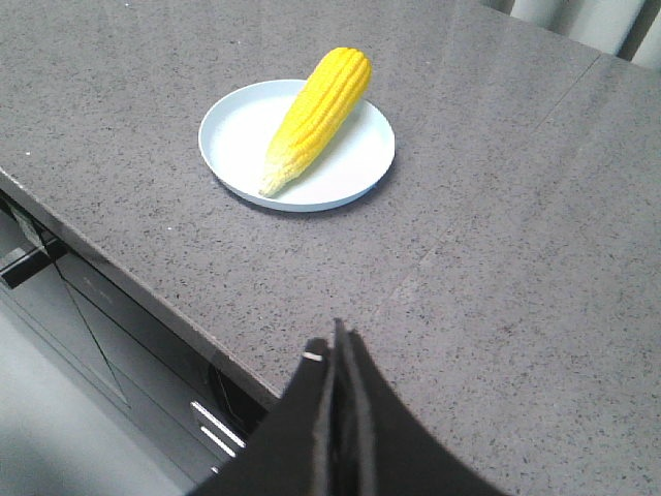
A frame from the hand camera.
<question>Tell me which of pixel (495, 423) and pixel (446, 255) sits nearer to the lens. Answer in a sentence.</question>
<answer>It looks like pixel (495, 423) is nearer.</answer>
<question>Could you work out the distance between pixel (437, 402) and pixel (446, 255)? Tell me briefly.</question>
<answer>About 12.7 cm apart.</answer>
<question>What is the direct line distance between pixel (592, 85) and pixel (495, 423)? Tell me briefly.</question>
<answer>Looks like 45.1 cm.</answer>
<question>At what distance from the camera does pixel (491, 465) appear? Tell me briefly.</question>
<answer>Depth: 31.7 cm.</answer>
